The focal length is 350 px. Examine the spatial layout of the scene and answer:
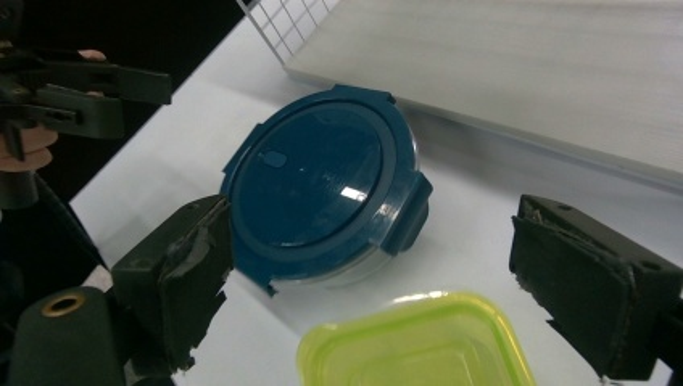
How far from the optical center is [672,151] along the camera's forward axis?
0.655ft

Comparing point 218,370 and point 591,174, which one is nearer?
point 591,174

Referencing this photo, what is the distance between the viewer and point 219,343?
27.7cm

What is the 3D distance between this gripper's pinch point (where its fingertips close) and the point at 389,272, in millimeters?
148

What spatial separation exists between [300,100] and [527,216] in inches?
8.38

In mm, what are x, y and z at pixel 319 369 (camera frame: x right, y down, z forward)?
(-11, 95, 188)

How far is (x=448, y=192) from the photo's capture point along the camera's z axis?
0.857 ft

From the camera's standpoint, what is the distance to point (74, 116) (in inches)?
7.36

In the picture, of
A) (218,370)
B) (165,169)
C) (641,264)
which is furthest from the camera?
(165,169)

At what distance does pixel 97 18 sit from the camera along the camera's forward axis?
33.80 inches

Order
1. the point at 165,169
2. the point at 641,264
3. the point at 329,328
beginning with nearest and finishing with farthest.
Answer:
1. the point at 641,264
2. the point at 329,328
3. the point at 165,169

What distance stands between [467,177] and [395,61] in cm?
14.0

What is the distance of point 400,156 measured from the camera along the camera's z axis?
209 millimetres

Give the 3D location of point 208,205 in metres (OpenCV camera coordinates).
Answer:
(-0.033, 0.003, 0.089)

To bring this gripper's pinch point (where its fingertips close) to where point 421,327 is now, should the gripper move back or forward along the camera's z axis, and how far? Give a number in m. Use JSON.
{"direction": "forward", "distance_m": 0.066}

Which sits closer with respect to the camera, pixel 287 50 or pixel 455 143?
pixel 455 143

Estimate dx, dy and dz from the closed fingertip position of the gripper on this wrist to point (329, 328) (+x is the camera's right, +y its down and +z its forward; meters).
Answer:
(-0.015, 0.070, 0.082)

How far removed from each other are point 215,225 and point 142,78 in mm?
232

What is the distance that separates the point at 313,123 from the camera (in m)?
0.253

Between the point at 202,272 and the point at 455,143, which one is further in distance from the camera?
the point at 455,143

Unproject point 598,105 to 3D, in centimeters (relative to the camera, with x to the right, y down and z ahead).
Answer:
(17.1, -5.8, 23.1)

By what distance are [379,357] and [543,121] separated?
0.191m

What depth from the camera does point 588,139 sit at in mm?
223

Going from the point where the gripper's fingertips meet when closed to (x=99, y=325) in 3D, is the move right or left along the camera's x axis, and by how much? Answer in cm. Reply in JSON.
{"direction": "left", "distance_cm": 4.9}

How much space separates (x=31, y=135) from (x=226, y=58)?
0.996 ft

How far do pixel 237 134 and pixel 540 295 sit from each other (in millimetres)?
371

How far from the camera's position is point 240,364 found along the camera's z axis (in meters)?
0.261
